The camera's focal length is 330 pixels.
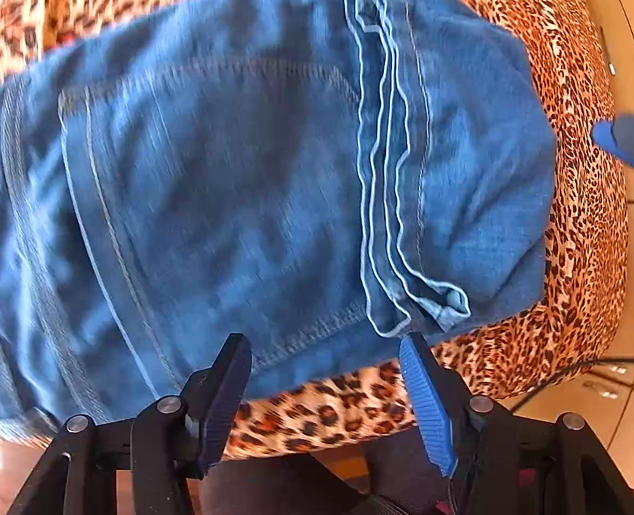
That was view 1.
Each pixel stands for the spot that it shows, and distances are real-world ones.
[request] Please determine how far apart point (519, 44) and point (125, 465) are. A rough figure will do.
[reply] 0.33 m
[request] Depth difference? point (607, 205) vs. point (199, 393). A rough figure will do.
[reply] 0.19 m
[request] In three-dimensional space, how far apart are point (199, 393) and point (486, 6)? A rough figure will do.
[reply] 0.34 m
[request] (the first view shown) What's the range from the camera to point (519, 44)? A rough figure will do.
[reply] 0.18 m
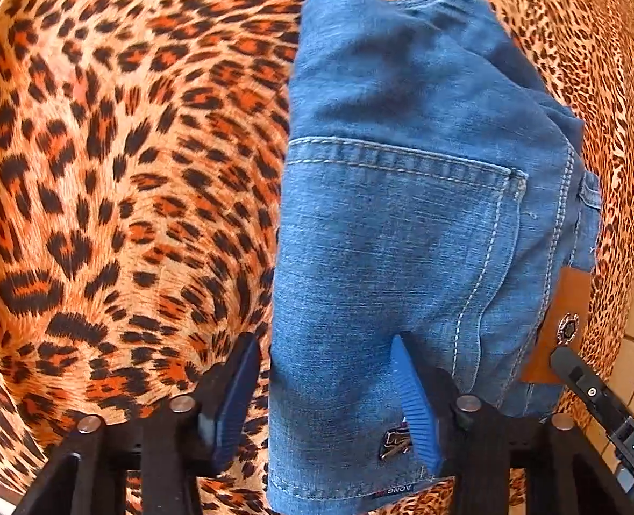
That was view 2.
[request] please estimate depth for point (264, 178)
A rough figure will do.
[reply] 0.14 m
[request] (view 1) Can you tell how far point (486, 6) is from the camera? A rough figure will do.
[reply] 0.20 m
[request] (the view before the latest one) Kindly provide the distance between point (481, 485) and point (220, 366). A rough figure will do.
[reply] 0.07 m
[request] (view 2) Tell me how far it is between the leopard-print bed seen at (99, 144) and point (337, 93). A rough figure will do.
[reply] 0.10 m
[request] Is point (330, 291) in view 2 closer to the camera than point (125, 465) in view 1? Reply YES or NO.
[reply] NO
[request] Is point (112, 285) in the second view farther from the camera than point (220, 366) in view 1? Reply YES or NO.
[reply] YES
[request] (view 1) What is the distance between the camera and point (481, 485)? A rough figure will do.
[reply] 0.05 m
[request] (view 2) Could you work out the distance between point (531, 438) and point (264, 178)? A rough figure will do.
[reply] 0.14 m
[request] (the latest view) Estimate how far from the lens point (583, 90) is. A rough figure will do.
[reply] 0.22 m
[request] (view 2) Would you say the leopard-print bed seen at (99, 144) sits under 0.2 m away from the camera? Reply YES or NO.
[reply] YES
